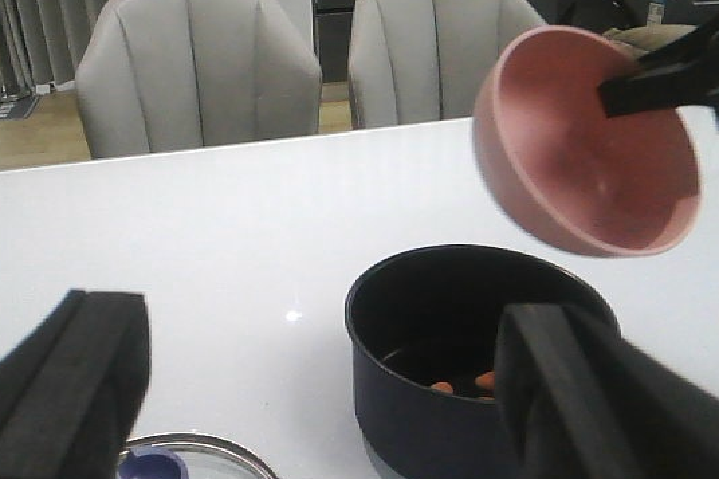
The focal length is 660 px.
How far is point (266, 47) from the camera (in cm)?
136.9
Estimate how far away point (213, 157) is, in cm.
91.2
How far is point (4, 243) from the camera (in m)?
0.710
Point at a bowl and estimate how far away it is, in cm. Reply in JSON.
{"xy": [596, 184], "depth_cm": 38.0}
